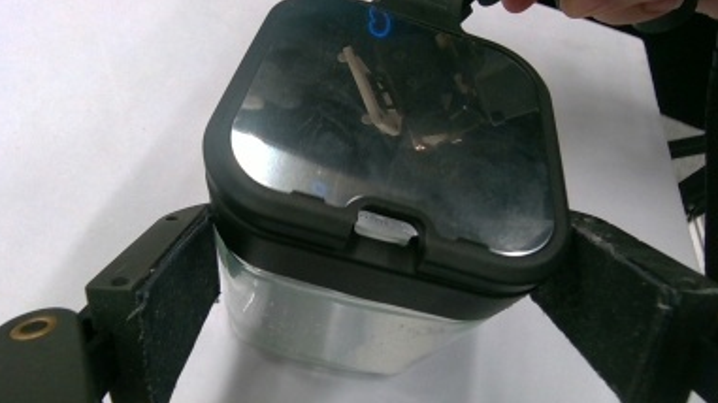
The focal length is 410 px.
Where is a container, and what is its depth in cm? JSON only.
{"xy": [385, 177], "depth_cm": 7.3}
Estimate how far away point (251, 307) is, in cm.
9.9
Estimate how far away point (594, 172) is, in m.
0.218
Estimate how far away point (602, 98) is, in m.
0.252
